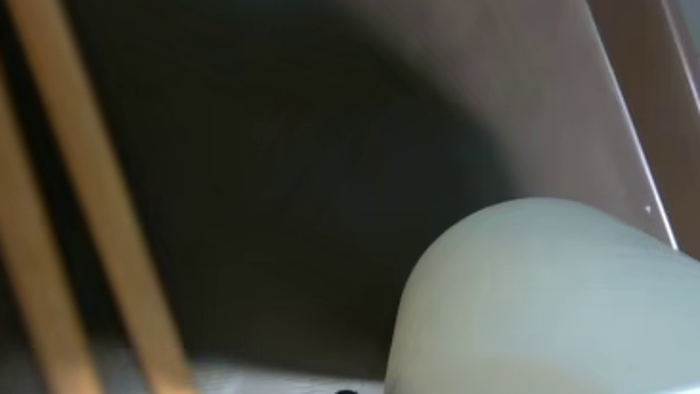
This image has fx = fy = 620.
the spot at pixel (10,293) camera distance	0.11 m
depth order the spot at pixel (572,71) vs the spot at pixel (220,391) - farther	the spot at pixel (572,71)
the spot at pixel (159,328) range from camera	0.12 m
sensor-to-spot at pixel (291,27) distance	0.13 m
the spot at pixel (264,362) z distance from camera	0.13 m
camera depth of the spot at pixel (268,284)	0.13 m
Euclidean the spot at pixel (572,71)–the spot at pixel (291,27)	0.08 m
